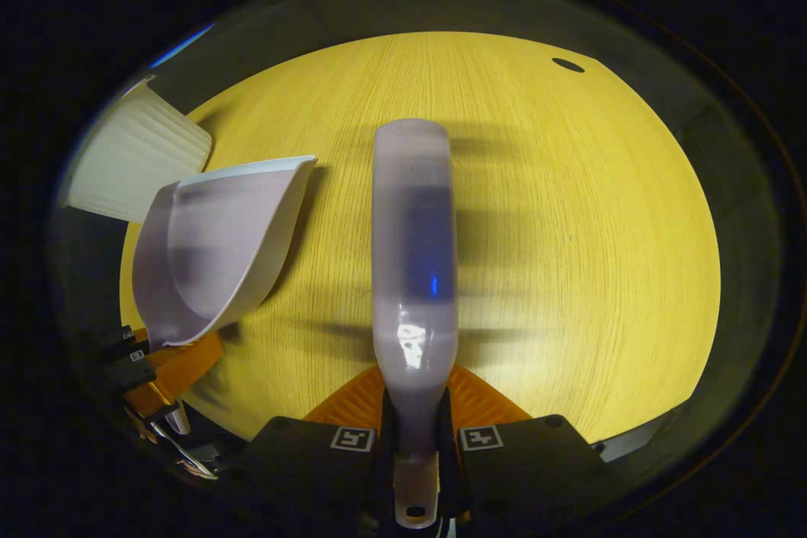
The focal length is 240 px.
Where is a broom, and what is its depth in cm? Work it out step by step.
Pixel: (413, 240)
Edges: (373, 325), (456, 322)
Span in pixels = sqrt((456 - 373)^2 + (325 - 322)^2) = 83 px
Actual span ≈ 3.2 cm
Distance = focal length * actual span / span in pixels = 240 * 3.2 / 83 = 9.3 cm
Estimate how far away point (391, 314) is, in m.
0.09
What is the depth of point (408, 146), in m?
0.09
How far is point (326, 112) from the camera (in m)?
0.16
